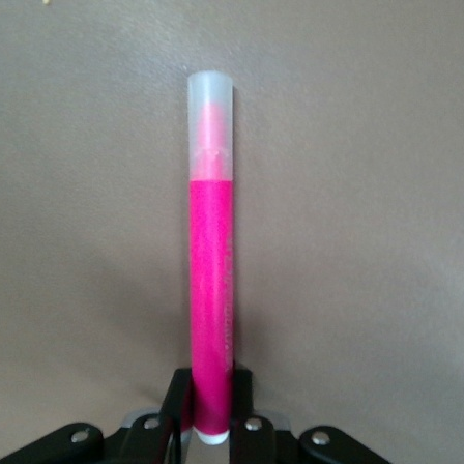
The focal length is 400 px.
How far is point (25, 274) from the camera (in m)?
0.154
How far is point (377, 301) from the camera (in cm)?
14.9
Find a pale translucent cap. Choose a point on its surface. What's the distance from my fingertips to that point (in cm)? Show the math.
Where the fingertips would meet: at (215, 396), depth: about 16.4 cm
Pale translucent cap: at (210, 87), depth: about 12.9 cm
Ahead = object depth - fingertip depth = 12.9 - 16.4 = -3.5 cm
Right of the fingertips: about 0.1 cm
Down from the fingertips: about -11.2 cm
Total distance = sqrt(ahead^2 + right^2 + down^2) = sqrt((-3.5)^2 + 0.1^2 + (-11.2)^2) = 11.7 cm
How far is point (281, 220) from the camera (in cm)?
14.7
